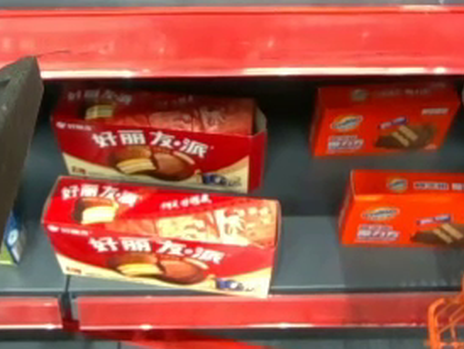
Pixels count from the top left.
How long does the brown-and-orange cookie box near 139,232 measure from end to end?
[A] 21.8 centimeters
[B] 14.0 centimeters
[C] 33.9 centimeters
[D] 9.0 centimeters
[A] 21.8 centimeters
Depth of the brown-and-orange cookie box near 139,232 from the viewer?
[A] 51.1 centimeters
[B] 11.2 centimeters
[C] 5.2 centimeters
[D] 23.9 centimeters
[A] 51.1 centimeters
